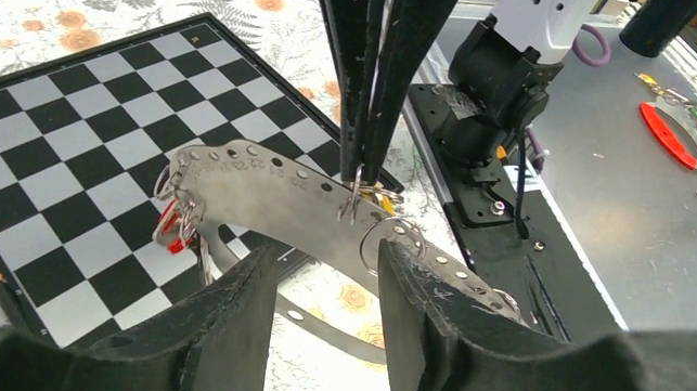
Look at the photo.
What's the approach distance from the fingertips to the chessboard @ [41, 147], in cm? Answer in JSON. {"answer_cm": 20}
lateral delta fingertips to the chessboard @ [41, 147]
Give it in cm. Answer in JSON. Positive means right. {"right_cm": -24}
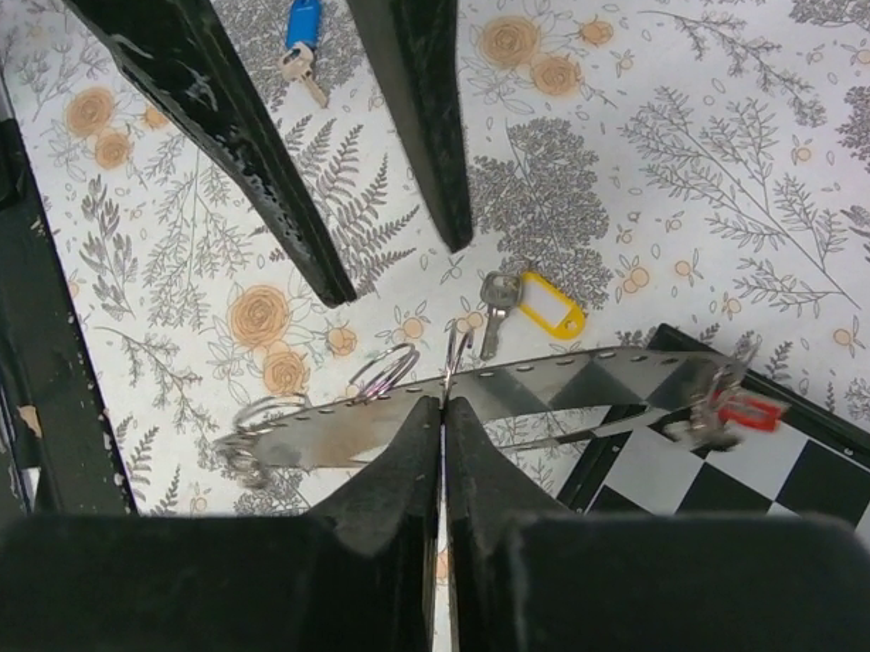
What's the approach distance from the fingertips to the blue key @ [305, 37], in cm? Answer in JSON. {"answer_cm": 34}
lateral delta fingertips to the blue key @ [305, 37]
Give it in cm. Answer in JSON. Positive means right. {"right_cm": -10}
